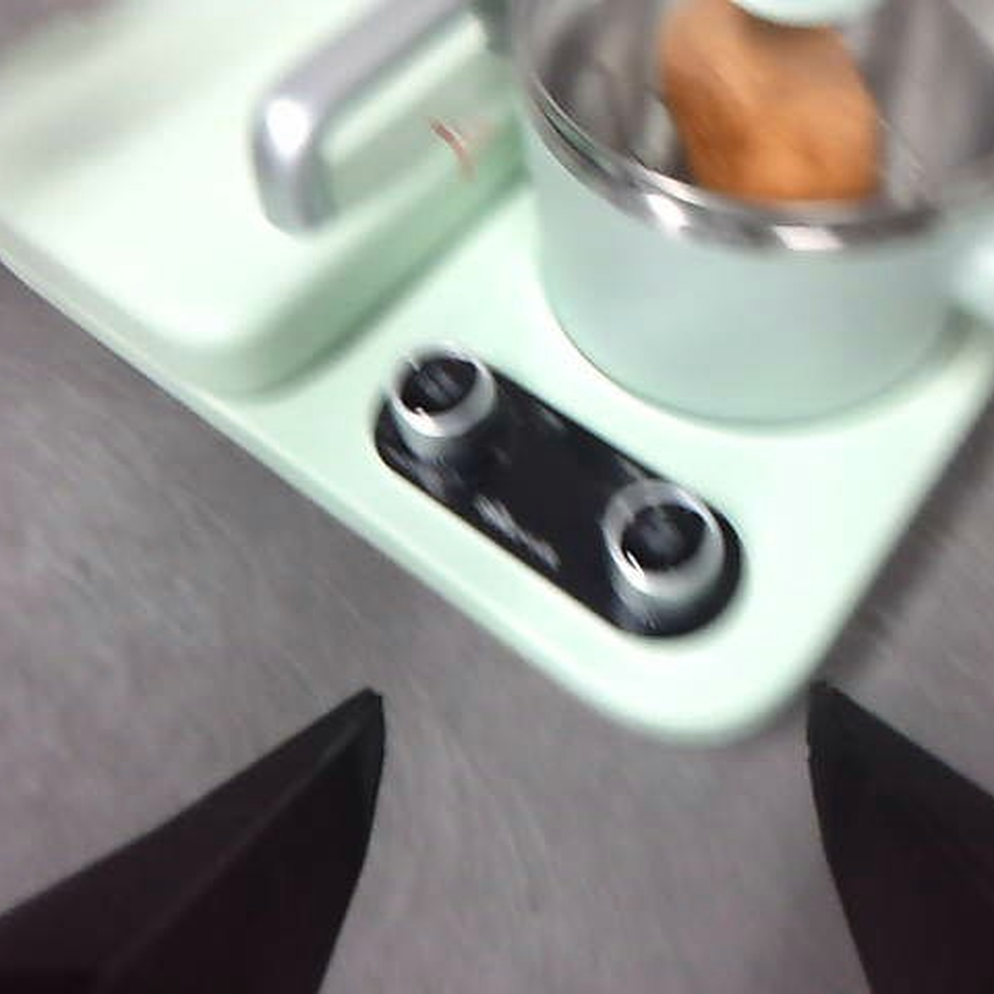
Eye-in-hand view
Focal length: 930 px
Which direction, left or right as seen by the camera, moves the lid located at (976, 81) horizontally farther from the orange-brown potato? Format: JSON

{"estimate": "right"}

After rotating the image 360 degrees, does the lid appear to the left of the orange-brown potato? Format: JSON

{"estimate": "no"}

